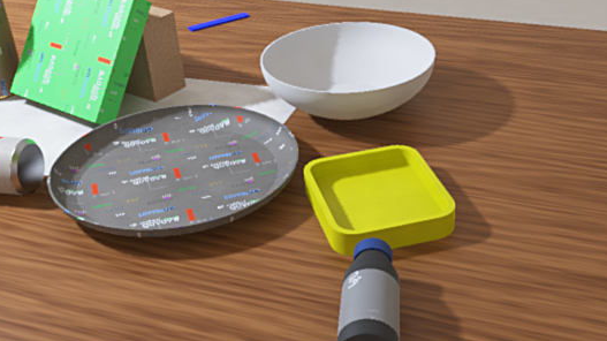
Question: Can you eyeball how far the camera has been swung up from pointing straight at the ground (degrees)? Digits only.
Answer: 60

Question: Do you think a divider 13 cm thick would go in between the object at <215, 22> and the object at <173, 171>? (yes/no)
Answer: yes

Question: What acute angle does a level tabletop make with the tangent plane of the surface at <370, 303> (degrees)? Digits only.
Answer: 4

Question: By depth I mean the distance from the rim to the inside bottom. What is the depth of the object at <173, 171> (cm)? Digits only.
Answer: 2

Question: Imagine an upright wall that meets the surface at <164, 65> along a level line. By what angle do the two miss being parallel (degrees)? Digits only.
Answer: 0

